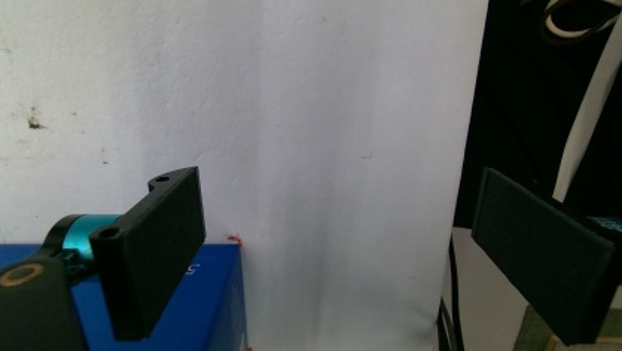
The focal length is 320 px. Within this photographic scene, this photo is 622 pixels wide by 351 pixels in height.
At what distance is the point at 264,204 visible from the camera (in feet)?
0.678

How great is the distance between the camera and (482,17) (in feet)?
0.579

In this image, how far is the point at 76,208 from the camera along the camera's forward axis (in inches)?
8.04

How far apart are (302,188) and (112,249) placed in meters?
0.147

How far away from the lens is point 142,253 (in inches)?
2.63

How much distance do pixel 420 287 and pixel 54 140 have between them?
0.256 meters

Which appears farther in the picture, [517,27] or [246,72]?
[517,27]

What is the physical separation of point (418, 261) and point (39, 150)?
0.251m

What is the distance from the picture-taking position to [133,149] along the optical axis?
19.3cm

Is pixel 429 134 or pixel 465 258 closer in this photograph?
pixel 429 134

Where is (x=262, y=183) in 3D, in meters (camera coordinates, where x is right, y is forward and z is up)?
(-0.030, 0.202, -0.005)

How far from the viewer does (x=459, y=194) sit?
31.9 centimetres

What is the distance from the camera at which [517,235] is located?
8.4cm

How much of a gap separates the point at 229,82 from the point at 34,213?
154 mm

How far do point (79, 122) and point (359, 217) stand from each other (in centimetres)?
17.9

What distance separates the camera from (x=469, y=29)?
0.178 meters

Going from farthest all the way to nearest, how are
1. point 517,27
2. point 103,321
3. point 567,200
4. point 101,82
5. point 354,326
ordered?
point 567,200 > point 517,27 > point 354,326 > point 101,82 > point 103,321

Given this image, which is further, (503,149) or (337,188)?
(503,149)

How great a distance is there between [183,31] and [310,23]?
0.069 m

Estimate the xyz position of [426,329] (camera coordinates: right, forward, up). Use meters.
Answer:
(0.088, 0.245, -0.117)

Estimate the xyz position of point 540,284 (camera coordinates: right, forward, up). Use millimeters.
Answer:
(55, 77, -26)

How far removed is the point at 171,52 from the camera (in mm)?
177

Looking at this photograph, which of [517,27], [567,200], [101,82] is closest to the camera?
[101,82]
